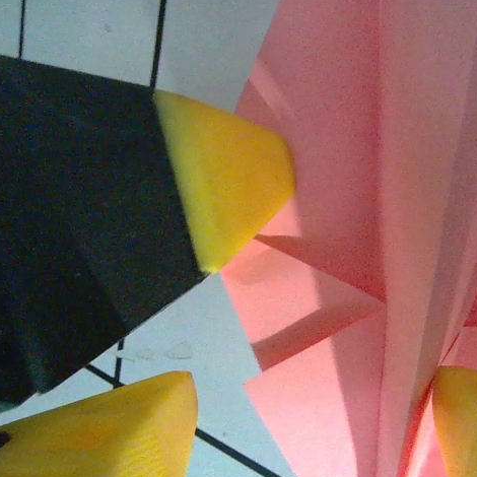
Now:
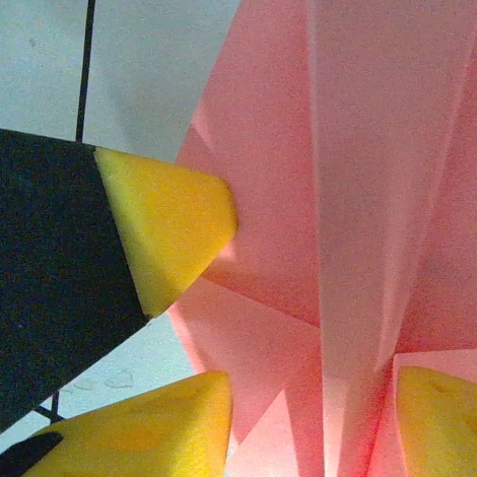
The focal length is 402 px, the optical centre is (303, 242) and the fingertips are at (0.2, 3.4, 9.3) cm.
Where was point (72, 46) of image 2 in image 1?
[146, 35]
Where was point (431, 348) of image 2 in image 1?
out of view
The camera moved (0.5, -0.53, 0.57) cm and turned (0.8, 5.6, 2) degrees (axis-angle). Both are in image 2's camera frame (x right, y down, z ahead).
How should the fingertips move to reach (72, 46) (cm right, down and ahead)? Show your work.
Match in image 1: (146, 35)
Lens distortion: small
Without the rotation = (146, 35) rotated by (-0.8, -5.6, -2) degrees = (93, 39)
Parallax in x = 93 - 72 = 21 px
Pixels from centre = 93 - 303 = -210 px
Depth = (focal length * move right - pixels from centre * move ahead) / parallax = (402 * 0.5 - (-210) * 0.57) / 21 = (201 - (-119.7)) / 21 = 320.7 / 21 = 15.3 cm
Right of the camera ≈ -8.9 cm
Down from the camera ≈ -7.6 cm
From the fingertips = (right, down, depth) - fingertips = (-8.9, -7.6, 15.3) - (0.2, 3.4, 9.3) = (-9.1, -11.0, 6.0) cm
Between the fingers? no
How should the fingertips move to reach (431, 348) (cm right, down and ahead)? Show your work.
Match in image 1: out of view, so can't triangulate
Estimated depth ≈ 8.9 cm
Right of the camera = (x - centre x) * depth / focal length = (431 - 303) * 8.9 / 402 = 2.8 cm
Down from the camera = (y - centre y) * depth / focal length = (348 - 242) * 8.9 / 402 = 2.3 cm
From the fingertips = (right, down, depth) - fingertips = (2.8, 2.3, 8.9) - (0.2, 3.4, 9.3) = (2.6, -1.1, -0.4) cm
Between the fingers? maybe
